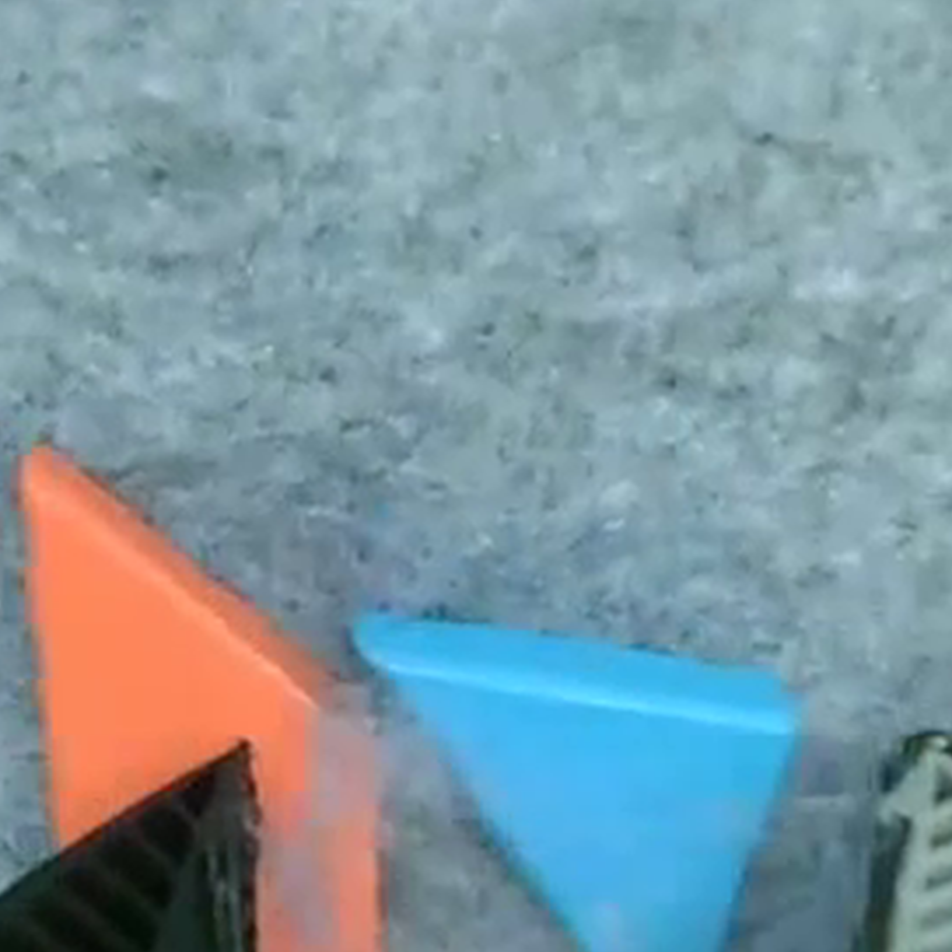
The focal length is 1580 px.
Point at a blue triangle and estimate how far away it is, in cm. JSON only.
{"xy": [610, 782], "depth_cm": 12.1}
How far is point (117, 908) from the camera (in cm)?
11.1
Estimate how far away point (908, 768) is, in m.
0.124
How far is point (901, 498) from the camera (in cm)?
12.0
